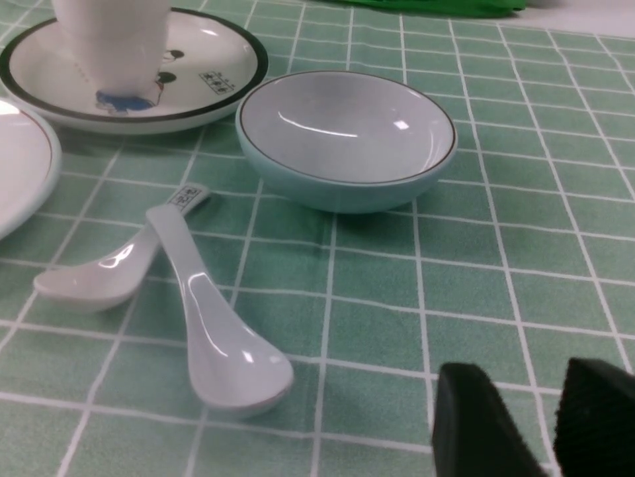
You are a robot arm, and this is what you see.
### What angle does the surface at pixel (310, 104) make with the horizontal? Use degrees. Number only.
88

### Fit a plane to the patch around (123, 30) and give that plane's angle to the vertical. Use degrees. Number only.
14

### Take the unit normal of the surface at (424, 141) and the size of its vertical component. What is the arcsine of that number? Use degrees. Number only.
18

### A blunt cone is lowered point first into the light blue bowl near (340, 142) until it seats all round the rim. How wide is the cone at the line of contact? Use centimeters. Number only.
12.2

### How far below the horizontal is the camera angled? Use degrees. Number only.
41

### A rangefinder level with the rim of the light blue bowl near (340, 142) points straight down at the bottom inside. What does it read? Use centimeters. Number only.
4.4

